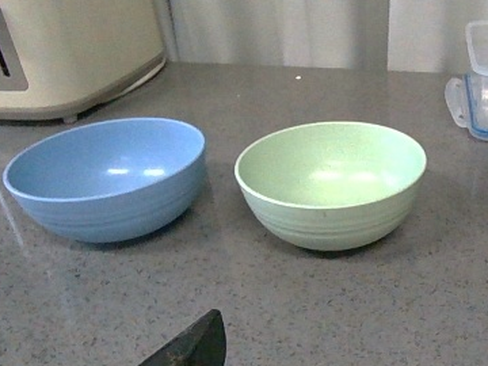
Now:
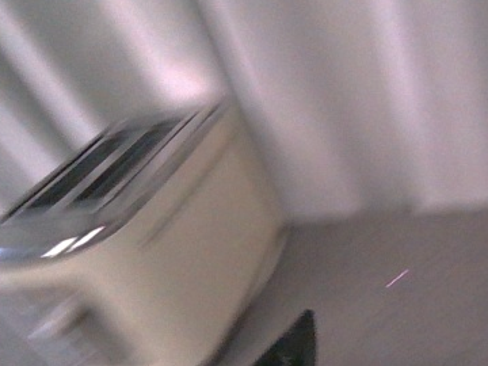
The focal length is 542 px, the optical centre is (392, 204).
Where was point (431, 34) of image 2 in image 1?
out of view
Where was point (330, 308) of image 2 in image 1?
[190, 99]
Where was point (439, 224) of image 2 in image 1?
[294, 73]
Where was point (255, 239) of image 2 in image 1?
[140, 45]
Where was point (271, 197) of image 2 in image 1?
[161, 26]
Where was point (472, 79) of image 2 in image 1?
out of view
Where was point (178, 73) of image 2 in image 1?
out of view
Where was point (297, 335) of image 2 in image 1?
on the gripper
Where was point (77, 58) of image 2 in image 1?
out of view
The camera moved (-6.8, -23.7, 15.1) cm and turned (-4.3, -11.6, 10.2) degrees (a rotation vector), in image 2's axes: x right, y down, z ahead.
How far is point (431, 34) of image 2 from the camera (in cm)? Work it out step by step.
In image 1: out of view, so can't triangulate
Depth by eye: about 47.8 cm
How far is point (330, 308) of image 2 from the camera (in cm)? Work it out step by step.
In image 1: (190, 99)
Lens distortion: small
Without the rotation = (190, 99) rotated by (4.3, 11.6, -10.2) degrees = (287, 90)
Parallax in y = 90 - 308 = -218 px
Pixels from centre = 90 - 204 = -114 px
Depth = (focal length * move down - pixels from centre * move ahead) / parallax = (542 * (-23.7) - (-114) * 15.1) / (-218) = (-12845.4 - (-1721.4)) / (-218) = -11124 / (-218) = 51.0 cm
